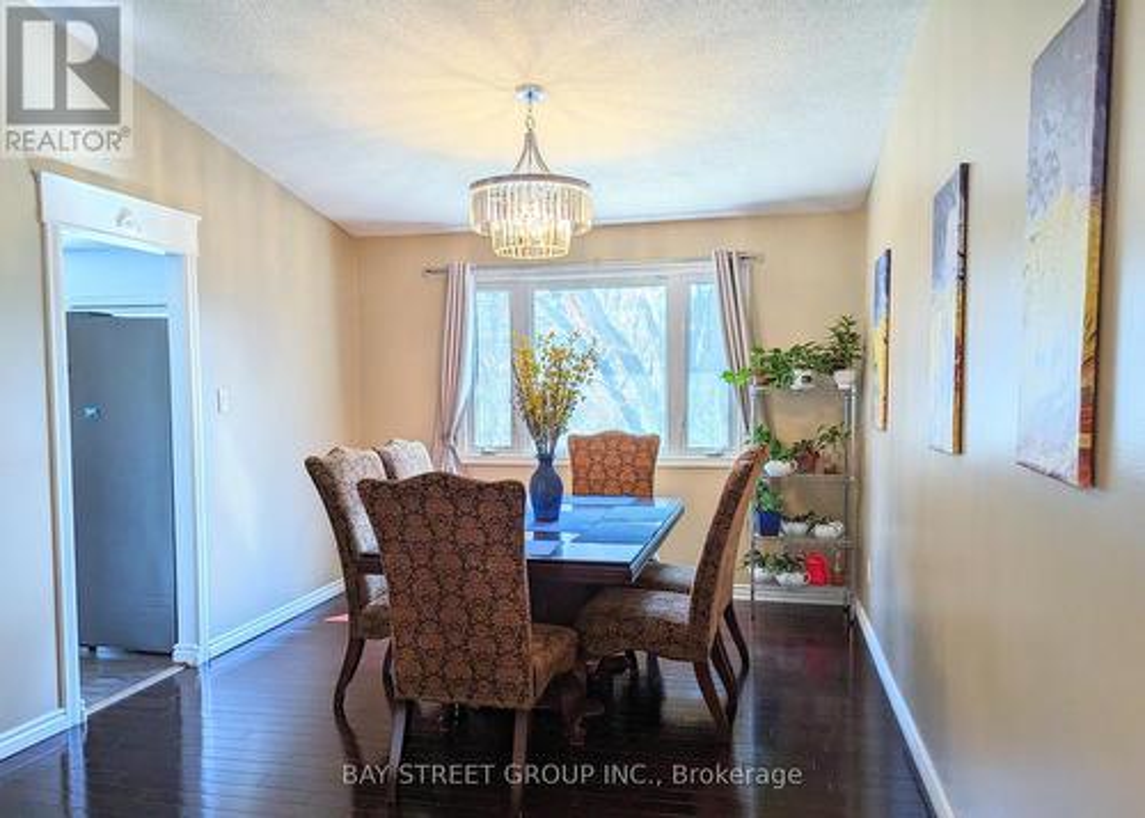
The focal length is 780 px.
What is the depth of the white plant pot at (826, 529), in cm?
439.8
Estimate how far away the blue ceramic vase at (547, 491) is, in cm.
340.2
